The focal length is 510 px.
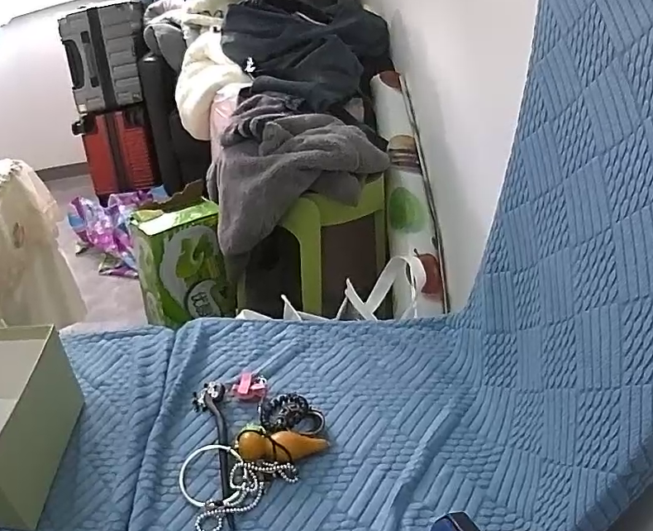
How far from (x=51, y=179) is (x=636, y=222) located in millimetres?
2680

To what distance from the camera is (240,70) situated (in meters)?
1.219

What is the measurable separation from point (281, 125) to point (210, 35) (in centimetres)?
65.3

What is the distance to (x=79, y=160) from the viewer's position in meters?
2.396

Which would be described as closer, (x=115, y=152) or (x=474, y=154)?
(x=474, y=154)

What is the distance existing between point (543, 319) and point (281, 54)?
929 millimetres

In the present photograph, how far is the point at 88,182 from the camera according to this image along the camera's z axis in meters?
2.314

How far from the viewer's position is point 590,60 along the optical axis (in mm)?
372

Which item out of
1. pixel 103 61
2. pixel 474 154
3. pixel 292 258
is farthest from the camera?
pixel 103 61

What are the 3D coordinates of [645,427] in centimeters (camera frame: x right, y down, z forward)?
(22.0, 9.0, 28.1)

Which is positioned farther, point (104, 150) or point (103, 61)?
point (104, 150)

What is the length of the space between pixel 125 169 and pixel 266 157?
111.1 centimetres

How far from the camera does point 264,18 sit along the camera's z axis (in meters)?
1.155

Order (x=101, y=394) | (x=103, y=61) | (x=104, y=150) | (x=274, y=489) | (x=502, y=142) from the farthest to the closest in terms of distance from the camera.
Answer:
1. (x=104, y=150)
2. (x=103, y=61)
3. (x=502, y=142)
4. (x=101, y=394)
5. (x=274, y=489)

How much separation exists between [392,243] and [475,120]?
33.4cm

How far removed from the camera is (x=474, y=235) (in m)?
0.845

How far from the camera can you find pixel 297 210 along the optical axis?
0.908m

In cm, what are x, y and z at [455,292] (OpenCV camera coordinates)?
(24.6, 4.3, 94.7)

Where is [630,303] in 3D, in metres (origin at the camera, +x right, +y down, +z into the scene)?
(0.224, 0.014, 0.325)

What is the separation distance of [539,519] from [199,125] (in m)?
1.326

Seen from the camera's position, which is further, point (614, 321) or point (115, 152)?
point (115, 152)

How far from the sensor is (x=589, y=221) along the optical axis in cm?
39.0

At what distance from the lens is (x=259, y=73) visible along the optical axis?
3.724 ft
